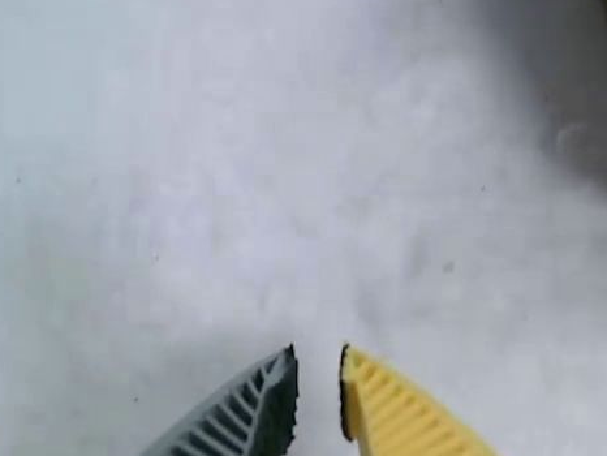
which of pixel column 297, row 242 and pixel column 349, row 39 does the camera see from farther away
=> pixel column 349, row 39
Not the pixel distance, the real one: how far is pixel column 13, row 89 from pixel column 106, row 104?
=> 3.6 centimetres
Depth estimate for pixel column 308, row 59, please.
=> 19.8 centimetres
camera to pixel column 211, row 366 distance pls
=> 16.0 centimetres
